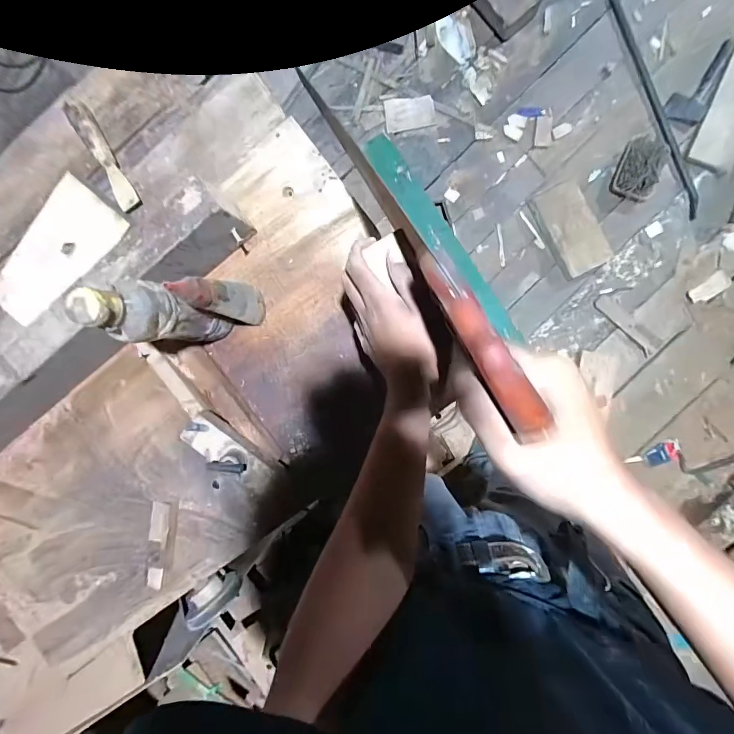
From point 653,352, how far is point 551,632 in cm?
143.6

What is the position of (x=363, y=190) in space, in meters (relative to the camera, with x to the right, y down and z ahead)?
(-0.013, -0.580, 1.343)

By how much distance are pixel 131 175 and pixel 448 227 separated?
3.456 feet

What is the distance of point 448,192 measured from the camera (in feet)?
4.564

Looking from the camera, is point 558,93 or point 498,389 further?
point 558,93

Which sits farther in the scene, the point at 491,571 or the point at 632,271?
the point at 632,271

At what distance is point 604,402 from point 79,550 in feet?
4.833

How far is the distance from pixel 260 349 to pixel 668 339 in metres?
1.484

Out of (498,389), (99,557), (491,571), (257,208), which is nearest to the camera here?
(498,389)

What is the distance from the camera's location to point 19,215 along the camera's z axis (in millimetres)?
547

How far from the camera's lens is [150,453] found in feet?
1.913

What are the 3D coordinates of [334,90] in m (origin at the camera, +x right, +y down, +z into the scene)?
(-0.111, -0.944, 1.392)

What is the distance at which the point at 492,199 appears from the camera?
4.577ft

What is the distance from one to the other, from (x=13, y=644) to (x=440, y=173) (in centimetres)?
154.3

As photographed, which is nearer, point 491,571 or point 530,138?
point 491,571

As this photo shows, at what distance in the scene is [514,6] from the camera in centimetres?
128.2

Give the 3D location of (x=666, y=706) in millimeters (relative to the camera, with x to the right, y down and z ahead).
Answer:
(163, 185, 223)

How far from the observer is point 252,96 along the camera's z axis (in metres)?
0.507

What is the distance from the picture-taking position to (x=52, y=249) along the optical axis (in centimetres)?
51.5

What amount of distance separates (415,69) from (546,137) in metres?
0.501

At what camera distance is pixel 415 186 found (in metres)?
1.350

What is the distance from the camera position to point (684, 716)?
0.214 meters

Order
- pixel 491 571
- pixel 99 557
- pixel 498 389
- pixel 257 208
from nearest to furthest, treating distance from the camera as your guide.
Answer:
pixel 498 389, pixel 491 571, pixel 257 208, pixel 99 557
